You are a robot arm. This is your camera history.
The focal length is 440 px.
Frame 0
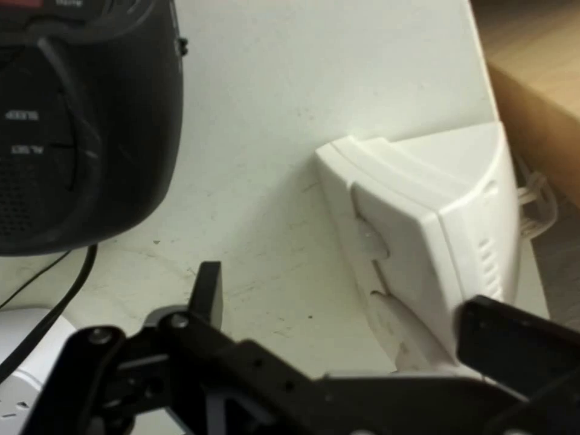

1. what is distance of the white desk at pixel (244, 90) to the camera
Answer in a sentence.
In this image, the depth of the white desk at pixel (244, 90) is roughly 0.168 m.
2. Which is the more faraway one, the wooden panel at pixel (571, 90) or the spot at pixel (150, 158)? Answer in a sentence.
Of the wooden panel at pixel (571, 90) and the spot at pixel (150, 158), the one sitting further away is the wooden panel at pixel (571, 90).
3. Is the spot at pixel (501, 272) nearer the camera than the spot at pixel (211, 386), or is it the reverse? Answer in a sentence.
Of the spot at pixel (501, 272) and the spot at pixel (211, 386), nearest the camera position is the spot at pixel (211, 386).
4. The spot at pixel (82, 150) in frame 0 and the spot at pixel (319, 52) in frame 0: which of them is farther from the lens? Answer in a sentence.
Between the spot at pixel (82, 150) in frame 0 and the spot at pixel (319, 52) in frame 0, the greater distance from the camera belongs to the spot at pixel (319, 52) in frame 0.
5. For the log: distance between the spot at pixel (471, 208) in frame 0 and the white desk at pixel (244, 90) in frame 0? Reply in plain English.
Straight-line distance, the spot at pixel (471, 208) in frame 0 to the white desk at pixel (244, 90) in frame 0: 0.091 m.
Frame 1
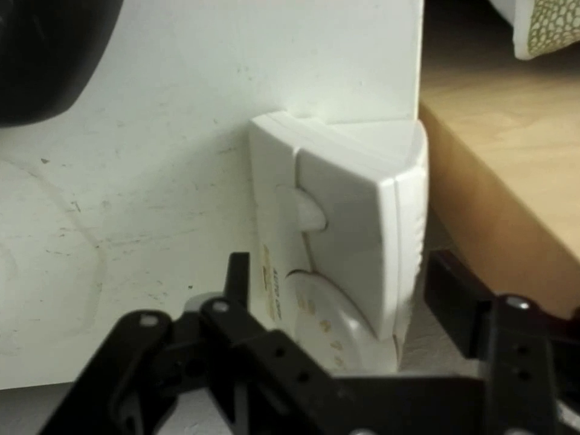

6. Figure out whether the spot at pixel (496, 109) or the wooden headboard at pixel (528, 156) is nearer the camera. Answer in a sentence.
Of the wooden headboard at pixel (528, 156) and the spot at pixel (496, 109), the lower depth value goes to the wooden headboard at pixel (528, 156).
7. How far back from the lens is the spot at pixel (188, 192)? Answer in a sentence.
Along the camera's viewing axis, the spot at pixel (188, 192) is 0.194 m out.
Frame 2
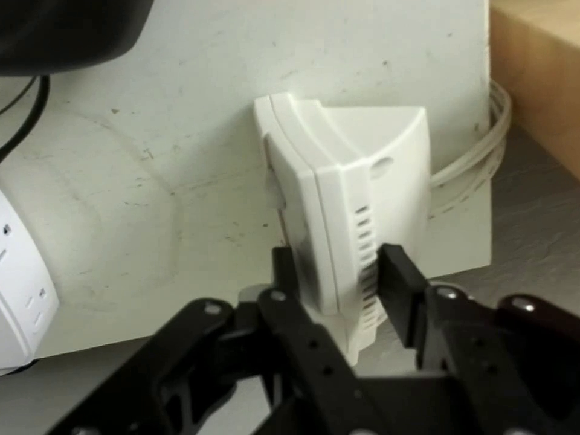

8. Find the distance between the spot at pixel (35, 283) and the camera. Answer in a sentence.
By my estimate, the spot at pixel (35, 283) is 0.224 m from the camera.
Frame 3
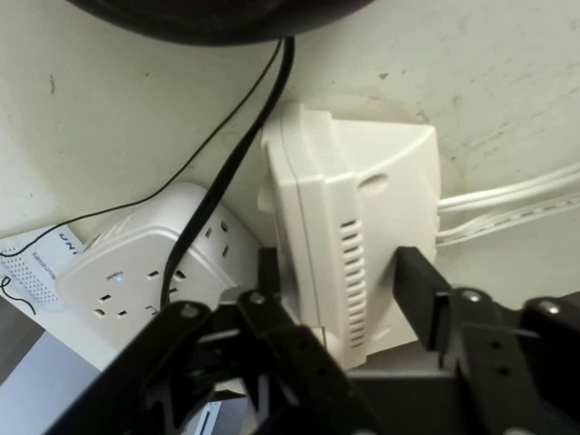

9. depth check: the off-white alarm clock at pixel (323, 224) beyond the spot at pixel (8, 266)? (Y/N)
N.
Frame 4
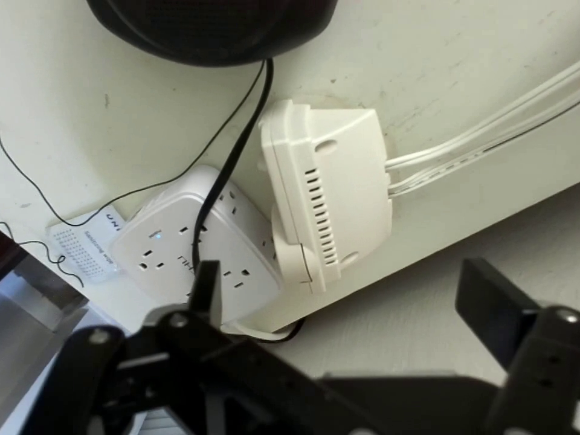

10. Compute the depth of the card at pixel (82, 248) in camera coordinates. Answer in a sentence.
The card at pixel (82, 248) is at a depth of 0.365 m.
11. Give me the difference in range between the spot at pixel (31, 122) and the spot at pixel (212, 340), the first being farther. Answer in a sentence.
Relative to the spot at pixel (212, 340), the spot at pixel (31, 122) is further back by 0.204 m.
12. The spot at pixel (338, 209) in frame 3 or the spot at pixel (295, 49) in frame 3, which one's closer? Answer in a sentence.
Of the two, the spot at pixel (295, 49) in frame 3 and the spot at pixel (338, 209) in frame 3, the one nearest the camera is the spot at pixel (338, 209) in frame 3.
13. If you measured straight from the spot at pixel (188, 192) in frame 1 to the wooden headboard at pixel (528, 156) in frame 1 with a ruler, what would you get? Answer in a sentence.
A string stretched from the spot at pixel (188, 192) in frame 1 to the wooden headboard at pixel (528, 156) in frame 1 would measure 0.140 m.
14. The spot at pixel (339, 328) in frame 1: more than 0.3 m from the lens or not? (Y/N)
N.
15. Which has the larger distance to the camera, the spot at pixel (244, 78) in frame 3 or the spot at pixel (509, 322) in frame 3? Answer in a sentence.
Depth comparison of the spot at pixel (244, 78) in frame 3 and the spot at pixel (509, 322) in frame 3: the farther is the spot at pixel (244, 78) in frame 3.
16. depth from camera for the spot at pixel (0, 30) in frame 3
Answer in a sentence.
The image puts the spot at pixel (0, 30) in frame 3 at a depth of 0.192 m.
